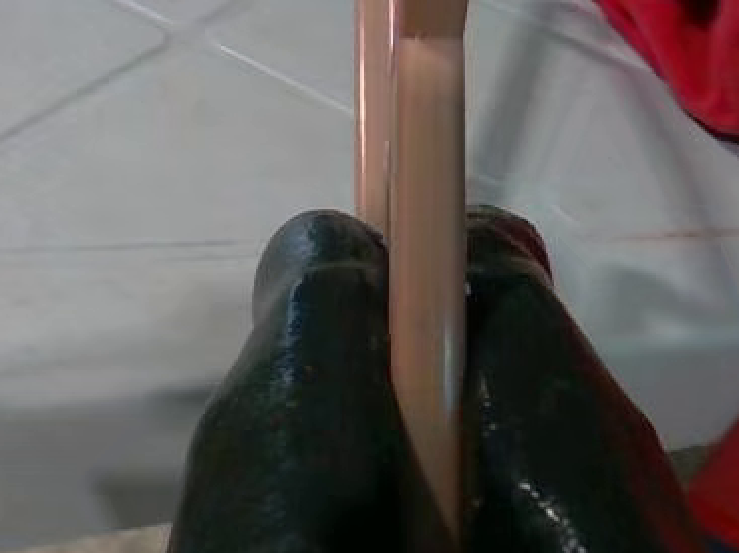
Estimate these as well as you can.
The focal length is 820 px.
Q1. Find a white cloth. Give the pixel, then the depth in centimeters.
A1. No white cloth in view, so I can't say.

